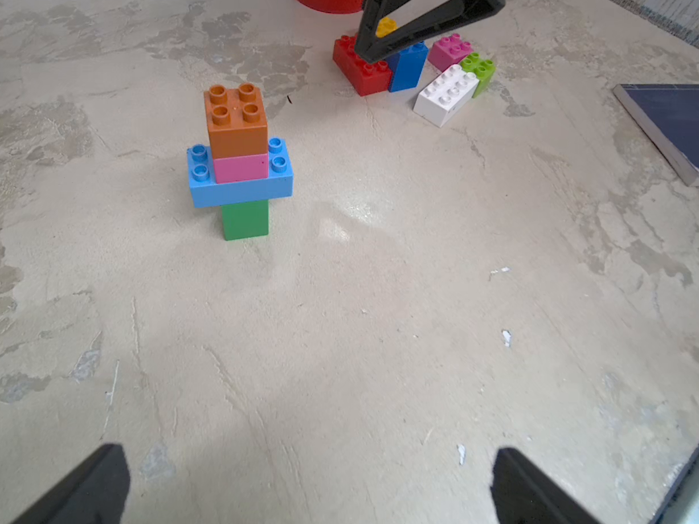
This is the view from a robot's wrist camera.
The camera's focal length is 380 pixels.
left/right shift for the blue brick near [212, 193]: Left: 6 cm
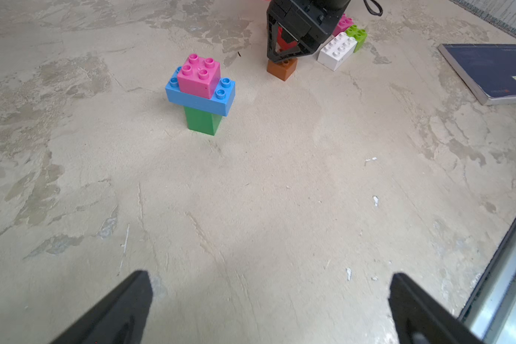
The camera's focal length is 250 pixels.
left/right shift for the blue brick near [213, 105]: Left: 6 cm
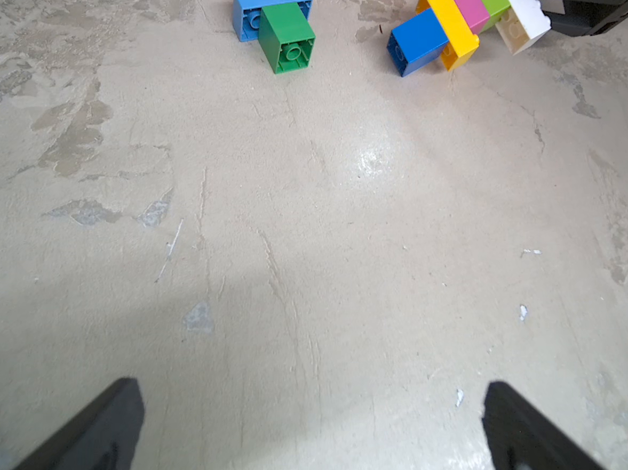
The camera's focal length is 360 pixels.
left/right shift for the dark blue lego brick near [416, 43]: Right: 8 cm
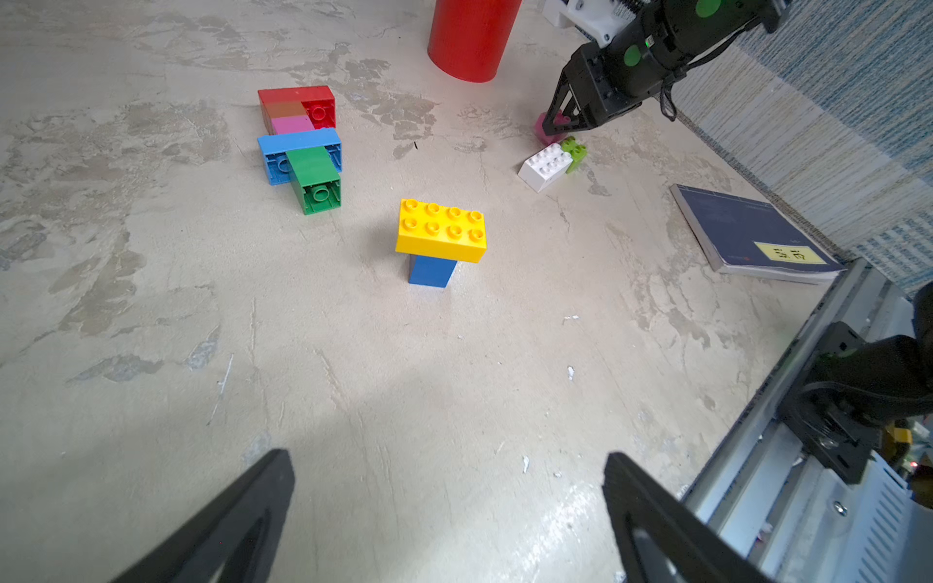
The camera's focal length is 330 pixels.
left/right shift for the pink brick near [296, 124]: Left: 13 cm
